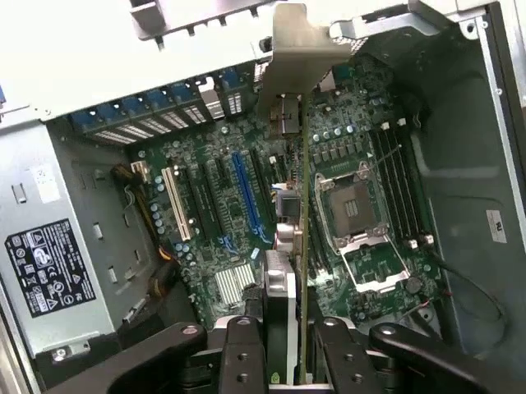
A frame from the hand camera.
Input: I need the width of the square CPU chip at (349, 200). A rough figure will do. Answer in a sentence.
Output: The width of the square CPU chip at (349, 200) is 5 cm.
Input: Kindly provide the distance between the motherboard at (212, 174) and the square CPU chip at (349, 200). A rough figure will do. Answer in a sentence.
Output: The vector from the motherboard at (212, 174) to the square CPU chip at (349, 200) has a length of 17 cm.
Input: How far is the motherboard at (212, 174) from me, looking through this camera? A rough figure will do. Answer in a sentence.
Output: The estimated depth of the motherboard at (212, 174) from the camera is 38 cm.
